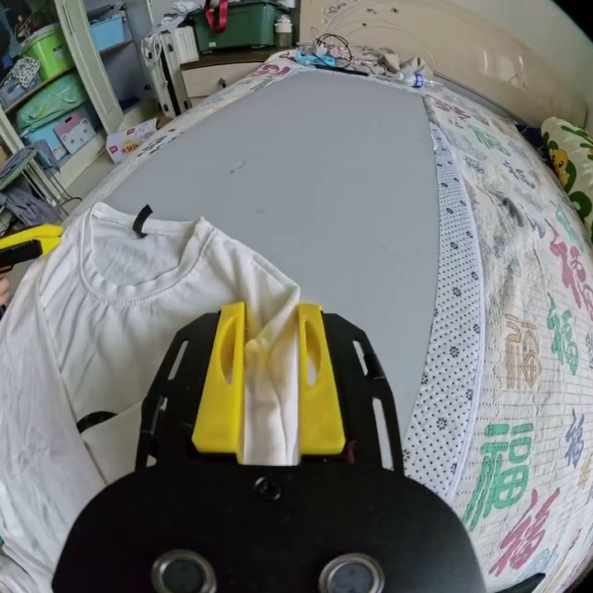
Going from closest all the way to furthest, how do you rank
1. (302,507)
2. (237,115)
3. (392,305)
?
1. (302,507)
2. (392,305)
3. (237,115)

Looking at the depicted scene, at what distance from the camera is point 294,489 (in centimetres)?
4.2

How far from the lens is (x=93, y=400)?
160mm

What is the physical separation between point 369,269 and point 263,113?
1.587ft

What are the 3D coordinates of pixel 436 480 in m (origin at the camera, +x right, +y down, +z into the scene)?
(0.138, 0.167, 0.156)

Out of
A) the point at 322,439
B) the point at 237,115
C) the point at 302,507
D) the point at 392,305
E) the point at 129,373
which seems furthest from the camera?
the point at 237,115

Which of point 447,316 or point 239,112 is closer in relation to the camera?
point 447,316

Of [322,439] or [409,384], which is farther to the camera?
[409,384]

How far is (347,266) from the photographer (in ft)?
0.82

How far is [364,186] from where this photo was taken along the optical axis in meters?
0.32

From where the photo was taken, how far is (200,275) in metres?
0.23

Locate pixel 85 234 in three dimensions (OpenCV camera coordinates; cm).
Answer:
(-31.0, -9.9, 25.0)

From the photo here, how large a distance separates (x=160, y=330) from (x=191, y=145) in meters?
0.40

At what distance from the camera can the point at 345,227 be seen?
27.7cm

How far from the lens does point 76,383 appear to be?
0.17m

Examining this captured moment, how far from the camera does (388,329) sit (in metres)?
0.22

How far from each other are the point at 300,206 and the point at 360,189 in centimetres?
10.0

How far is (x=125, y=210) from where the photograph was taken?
293mm

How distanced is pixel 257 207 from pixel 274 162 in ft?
0.37

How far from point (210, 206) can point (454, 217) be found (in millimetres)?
361

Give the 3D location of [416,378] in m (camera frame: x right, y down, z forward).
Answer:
(0.115, 0.075, 0.199)

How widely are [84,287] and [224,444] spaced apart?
0.983 ft

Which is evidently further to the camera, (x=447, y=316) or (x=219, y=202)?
(x=219, y=202)
